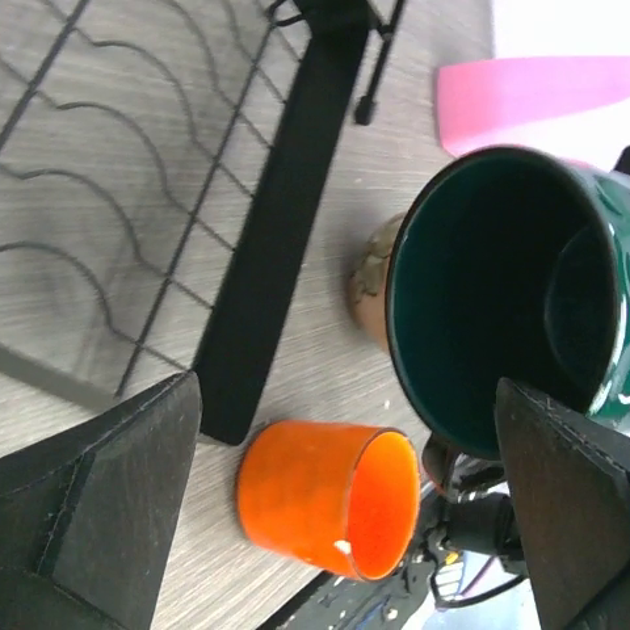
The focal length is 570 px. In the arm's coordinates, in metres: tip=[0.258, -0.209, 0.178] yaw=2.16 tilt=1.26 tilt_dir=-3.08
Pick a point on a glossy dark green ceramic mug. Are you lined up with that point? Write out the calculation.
Glossy dark green ceramic mug: at (574, 281)
Going straight down, the gripper lands at: (18, 379)
Gap right in the image ≈ 0.089 m
Gap up in the image ≈ 0.037 m
Image right, in the arm's axes = (cos(yaw), sin(yaw)) = (cos(2.16), sin(2.16)) = (-0.556, 0.831)
Image up, in the arm's axes = (-sin(yaw), cos(yaw)) = (-0.831, -0.556)
Move = gap right × image right + gap up × image up = 0.089 × (-0.556, 0.831) + 0.037 × (-0.831, -0.556) = (-0.080, 0.053) m
New position = tip + move = (0.258, -0.209) + (-0.080, 0.053) = (0.178, -0.156) m
Length of the move = √((-0.080)² + 0.053²) = 0.096 m
Lined up (within 0.02 m)? 0.096 ≥ 0.02, so no
